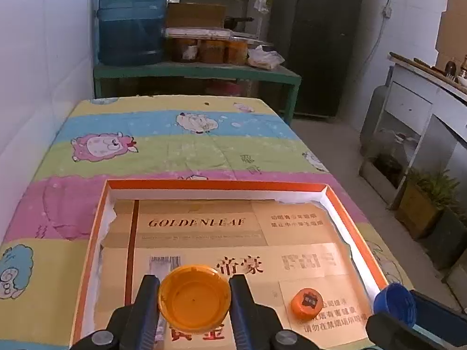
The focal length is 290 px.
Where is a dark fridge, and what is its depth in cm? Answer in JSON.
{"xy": [319, 23], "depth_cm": 159.6}
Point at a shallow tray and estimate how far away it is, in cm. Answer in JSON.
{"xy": [308, 241], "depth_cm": 32.2}
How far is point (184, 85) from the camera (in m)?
1.67
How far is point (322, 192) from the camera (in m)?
0.37
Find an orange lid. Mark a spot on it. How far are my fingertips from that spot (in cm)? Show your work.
Where the fingertips would meet: at (195, 283), depth: about 13.1 cm
Orange lid: at (193, 298), depth: about 11.6 cm
Forward = object depth - fingertip depth = 11.6 - 13.1 = -1.5 cm
Right of the fingertips: about -0.1 cm
Down from the fingertips: about 0.2 cm
Total distance = sqrt(forward^2 + right^2 + down^2) = sqrt((-1.5)^2 + (-0.1)^2 + 0.2^2) = 1.5 cm
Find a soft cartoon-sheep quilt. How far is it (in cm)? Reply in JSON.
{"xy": [151, 144], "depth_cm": 48.2}
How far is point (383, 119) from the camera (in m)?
1.25
